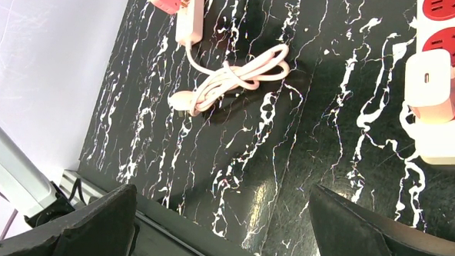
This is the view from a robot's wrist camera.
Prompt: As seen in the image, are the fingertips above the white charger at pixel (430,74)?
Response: No

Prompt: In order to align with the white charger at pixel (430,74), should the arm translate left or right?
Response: right

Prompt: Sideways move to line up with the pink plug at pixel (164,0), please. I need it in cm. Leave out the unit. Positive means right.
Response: -9

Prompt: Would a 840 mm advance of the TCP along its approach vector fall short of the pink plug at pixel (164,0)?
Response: No

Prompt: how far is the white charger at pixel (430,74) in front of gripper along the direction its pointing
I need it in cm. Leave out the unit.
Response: 10

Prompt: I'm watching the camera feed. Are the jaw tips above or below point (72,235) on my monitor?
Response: Above

